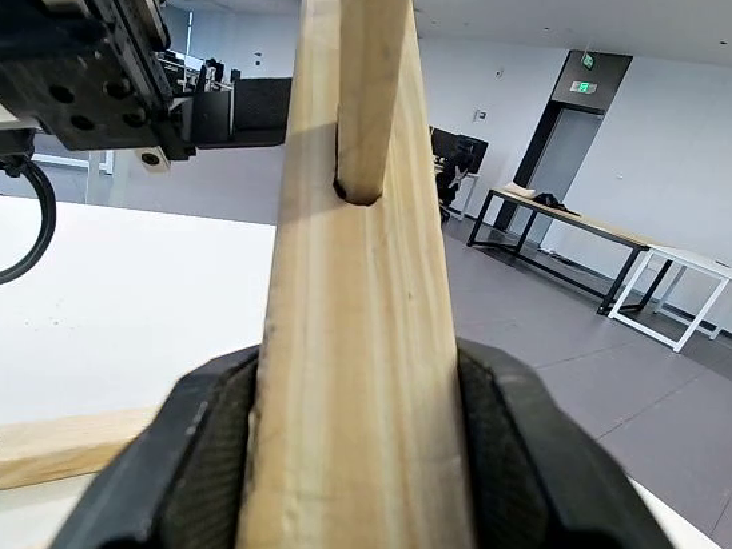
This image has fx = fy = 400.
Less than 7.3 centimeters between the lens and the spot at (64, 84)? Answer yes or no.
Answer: no
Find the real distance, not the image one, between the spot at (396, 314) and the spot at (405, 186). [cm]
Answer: Somewhere around 3.7 centimeters.
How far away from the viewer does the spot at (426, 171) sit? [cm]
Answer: Maybe 11.2 centimeters.
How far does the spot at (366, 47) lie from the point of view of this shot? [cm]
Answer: About 7.5 centimeters from the camera.
